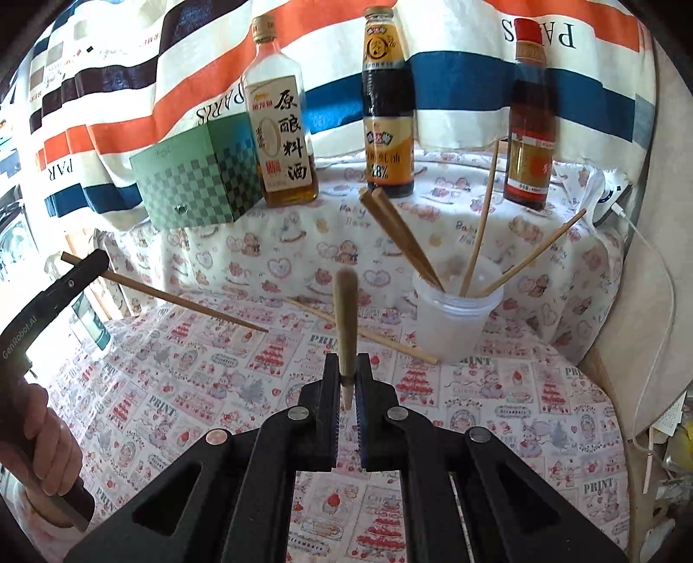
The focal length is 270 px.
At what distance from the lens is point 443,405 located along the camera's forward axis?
246mm

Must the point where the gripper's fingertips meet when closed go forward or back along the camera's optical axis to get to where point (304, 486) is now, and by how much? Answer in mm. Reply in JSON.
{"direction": "forward", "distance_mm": 61}

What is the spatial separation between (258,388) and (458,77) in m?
0.390

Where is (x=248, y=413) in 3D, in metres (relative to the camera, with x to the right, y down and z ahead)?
(-0.107, 0.132, 0.253)

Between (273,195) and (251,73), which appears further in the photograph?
(273,195)

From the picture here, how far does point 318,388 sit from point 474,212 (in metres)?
0.260

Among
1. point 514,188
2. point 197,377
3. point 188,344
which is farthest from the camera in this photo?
point 188,344

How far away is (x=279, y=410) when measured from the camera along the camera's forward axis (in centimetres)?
25.7

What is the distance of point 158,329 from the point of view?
1.207 ft

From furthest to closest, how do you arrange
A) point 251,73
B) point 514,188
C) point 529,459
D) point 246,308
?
point 246,308 > point 514,188 > point 251,73 > point 529,459

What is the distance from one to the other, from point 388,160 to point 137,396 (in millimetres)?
447

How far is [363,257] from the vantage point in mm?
323

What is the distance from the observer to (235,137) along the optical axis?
0.882ft

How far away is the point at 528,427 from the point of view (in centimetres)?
20.3

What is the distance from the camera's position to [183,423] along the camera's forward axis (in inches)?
9.36

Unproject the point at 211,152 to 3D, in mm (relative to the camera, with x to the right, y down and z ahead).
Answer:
(-152, -157, 241)

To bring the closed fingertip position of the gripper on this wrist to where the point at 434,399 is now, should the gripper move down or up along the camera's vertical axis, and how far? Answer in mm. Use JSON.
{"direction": "down", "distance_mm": 76}

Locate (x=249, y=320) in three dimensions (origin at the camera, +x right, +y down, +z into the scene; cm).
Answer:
(-14.4, 4.2, 37.4)

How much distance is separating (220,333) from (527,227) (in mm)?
429

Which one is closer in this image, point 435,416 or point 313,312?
point 435,416

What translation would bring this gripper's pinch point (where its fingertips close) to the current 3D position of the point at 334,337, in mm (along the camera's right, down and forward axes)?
(-17, 21, 208)

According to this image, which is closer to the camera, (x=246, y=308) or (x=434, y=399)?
(x=434, y=399)

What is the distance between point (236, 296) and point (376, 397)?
0.377m

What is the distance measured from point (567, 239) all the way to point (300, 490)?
0.394 m

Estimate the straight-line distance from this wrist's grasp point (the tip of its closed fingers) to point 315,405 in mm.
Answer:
47

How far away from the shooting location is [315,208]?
0.301m

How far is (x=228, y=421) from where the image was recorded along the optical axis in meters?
0.245
